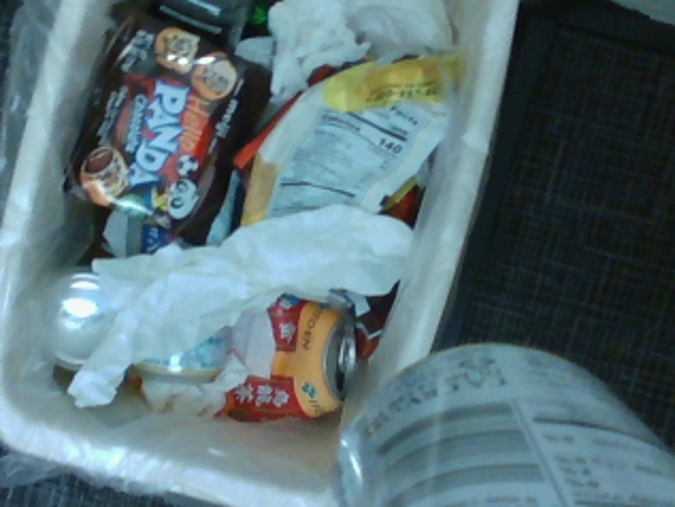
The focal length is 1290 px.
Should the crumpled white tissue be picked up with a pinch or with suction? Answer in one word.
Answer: Pinch
i need the depth for the point at (126, 186)
Report lengths in inches. Reply in plain English.
Answer: It's 25.8 in away.
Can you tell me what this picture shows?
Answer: It shows a lined white bin on a dark floor, holding snack packaging, drink cans and crumpled tissues, with a pale printed cylindrical object in the lower right corner.
Tell me how far into the scene the bin @ (475, 131) sits, measured from the camera. Report lengths in inches. Reply in plain English.
Answer: The camera is 24.9 in from the bin @ (475, 131).
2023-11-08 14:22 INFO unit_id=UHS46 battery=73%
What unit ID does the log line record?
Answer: The log line records the unit ID UHS46.
How far is the point at (486, 299) from where the picture was taken, in inches? Reply in plain English.
Answer: About 38.5 in.
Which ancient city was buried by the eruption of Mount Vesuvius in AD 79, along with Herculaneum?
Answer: Pompeii
In this picture, how far from the camera is the point at (135, 486), in inches? Reply in plain English.
Answer: Close to 25.3 in.
